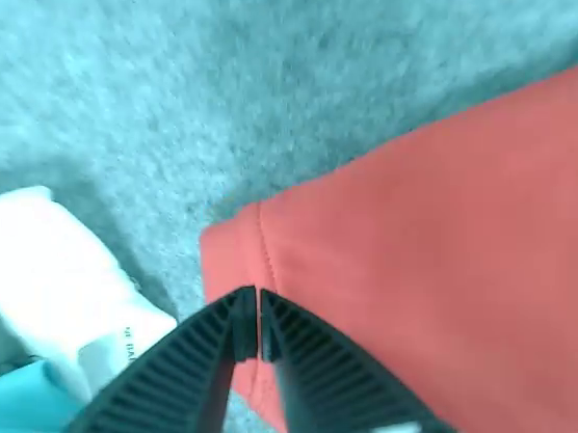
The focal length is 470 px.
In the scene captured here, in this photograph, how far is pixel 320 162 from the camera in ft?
0.598

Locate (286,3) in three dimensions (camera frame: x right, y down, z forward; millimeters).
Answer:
(-1, -77, 171)

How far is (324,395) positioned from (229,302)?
0.042 meters

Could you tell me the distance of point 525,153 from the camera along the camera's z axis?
0.165m

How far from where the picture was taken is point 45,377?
18.5 centimetres

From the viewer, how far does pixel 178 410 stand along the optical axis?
85 mm

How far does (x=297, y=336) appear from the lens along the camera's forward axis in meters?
0.109

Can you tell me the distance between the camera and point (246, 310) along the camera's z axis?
0.400 ft

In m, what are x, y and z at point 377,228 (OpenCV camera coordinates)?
(0.033, 0.005, 0.172)

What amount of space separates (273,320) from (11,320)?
13.0 cm

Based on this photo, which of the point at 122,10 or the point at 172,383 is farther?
the point at 122,10

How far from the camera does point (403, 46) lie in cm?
17.2

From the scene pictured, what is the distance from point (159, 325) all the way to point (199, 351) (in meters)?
0.100

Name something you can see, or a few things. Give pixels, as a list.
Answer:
- red shirt [450, 231]

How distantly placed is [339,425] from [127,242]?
136 mm

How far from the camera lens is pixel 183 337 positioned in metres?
0.106

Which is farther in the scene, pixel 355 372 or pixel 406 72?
pixel 406 72
